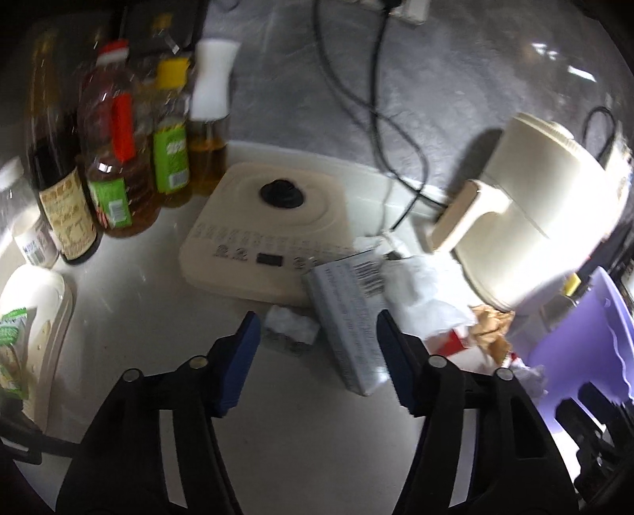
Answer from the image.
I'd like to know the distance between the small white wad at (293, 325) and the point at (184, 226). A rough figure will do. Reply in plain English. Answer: roughly 18 cm
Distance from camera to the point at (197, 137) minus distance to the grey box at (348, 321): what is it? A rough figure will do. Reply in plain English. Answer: 8 cm more distance.
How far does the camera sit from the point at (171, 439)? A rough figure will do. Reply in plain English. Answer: 11 cm or so.
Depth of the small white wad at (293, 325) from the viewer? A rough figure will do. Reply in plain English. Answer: It's 18 cm away.
